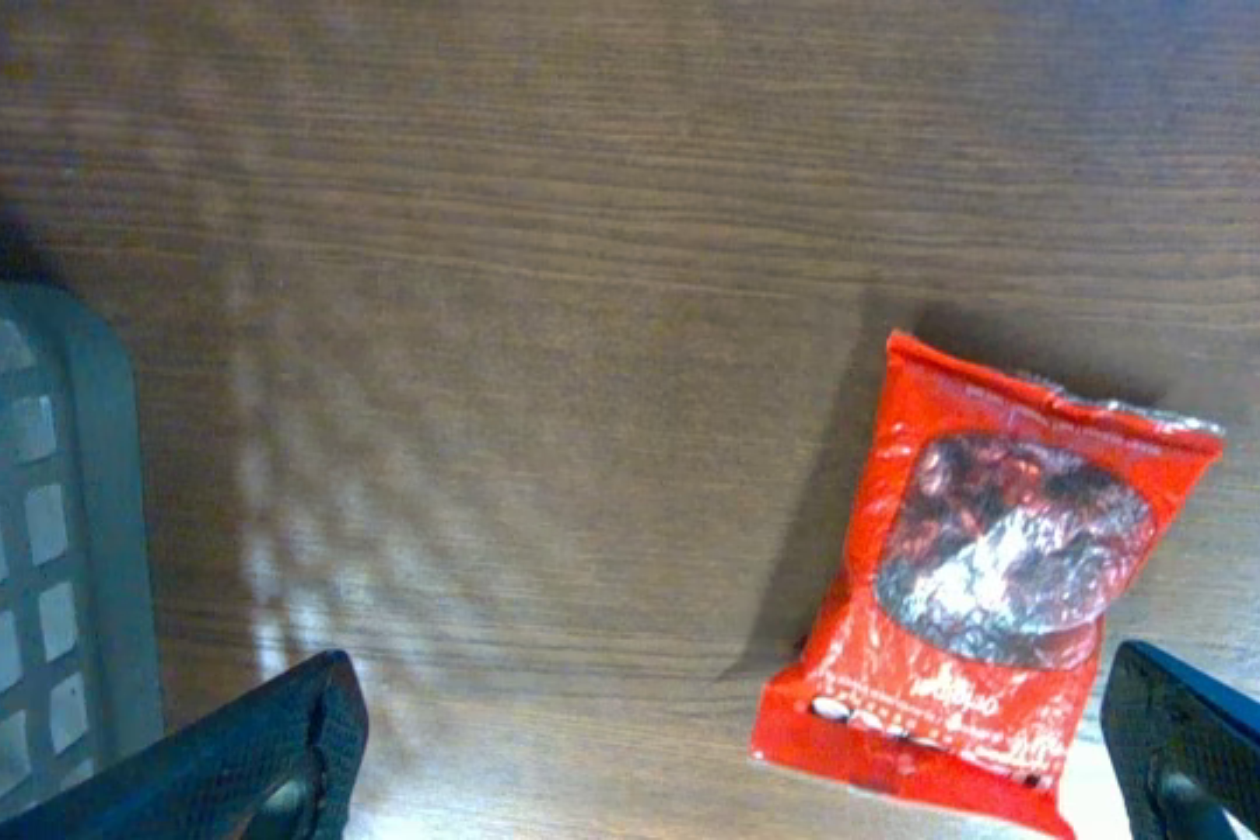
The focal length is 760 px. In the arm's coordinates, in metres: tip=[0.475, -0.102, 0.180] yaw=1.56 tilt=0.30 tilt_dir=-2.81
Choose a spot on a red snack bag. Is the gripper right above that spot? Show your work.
Red snack bag: at (1025, 479)
Going straight down, the gripper lands at: (791, 424)
Offset right in the picture ≈ 0.077 m
Offset up in the picture ≈ -0.011 m
Picture right, in the arm's axes = (cos(yaw), sin(yaw)) = (cos(1.56), sin(1.56)) = (0.011, 1.000)
Picture up, in the arm's axes = (-sin(yaw), cos(yaw)) = (-1.000, 0.011)
Move = offset right × picture right + offset up × picture up = 0.077 × (0.011, 1.000) + (-0.011) × (-1.000, 0.011) = (0.012, 0.077) m
Goal = tip + move = (0.475, -0.102) + (0.012, 0.077) = (0.487, -0.025) m
Distance to move = √(0.012² + 0.077²) = 0.078 m
Lined up (within 0.02 m)? 0.078 ≥ 0.02, so no
